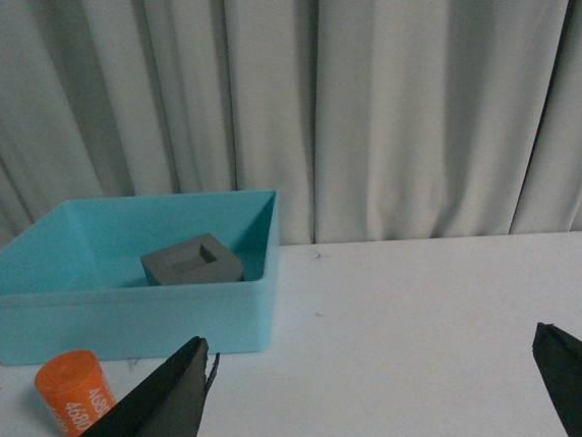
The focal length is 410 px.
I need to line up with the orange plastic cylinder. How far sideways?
20.9 cm to the left
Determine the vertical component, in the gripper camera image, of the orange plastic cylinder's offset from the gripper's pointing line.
18.5 cm down
